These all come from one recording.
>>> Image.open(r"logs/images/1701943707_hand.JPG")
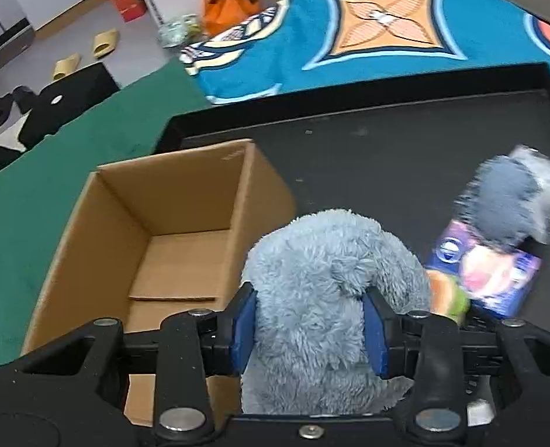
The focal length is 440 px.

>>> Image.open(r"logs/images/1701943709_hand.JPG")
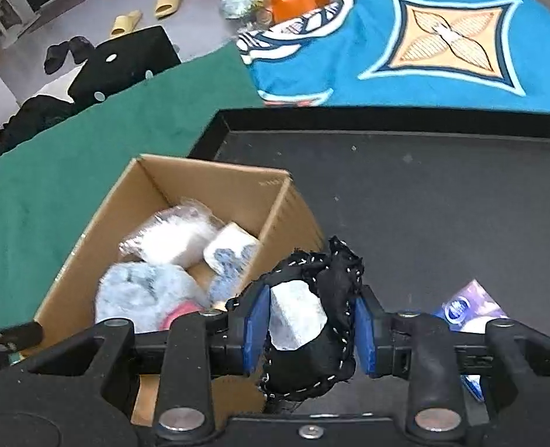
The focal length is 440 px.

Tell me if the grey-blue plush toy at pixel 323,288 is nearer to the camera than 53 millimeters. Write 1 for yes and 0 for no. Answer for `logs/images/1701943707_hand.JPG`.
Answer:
0
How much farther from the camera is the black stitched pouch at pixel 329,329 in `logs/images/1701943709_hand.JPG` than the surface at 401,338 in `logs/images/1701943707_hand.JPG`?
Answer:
43 millimeters
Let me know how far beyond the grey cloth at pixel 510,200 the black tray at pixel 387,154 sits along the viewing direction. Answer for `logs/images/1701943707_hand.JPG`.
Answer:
120 millimeters
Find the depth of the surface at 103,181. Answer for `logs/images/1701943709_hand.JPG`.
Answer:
531 millimeters
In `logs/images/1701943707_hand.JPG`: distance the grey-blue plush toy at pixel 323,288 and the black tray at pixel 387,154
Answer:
276 millimeters
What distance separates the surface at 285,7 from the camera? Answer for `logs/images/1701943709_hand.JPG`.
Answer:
1270 millimeters
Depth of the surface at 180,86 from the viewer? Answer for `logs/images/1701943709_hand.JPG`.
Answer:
589 millimeters
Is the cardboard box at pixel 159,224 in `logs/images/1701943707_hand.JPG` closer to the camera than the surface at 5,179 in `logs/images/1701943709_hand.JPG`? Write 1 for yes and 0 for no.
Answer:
1
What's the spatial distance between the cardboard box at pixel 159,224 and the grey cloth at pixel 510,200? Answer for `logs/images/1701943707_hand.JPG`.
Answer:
296 millimeters
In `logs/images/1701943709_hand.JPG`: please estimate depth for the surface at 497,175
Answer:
344 millimeters
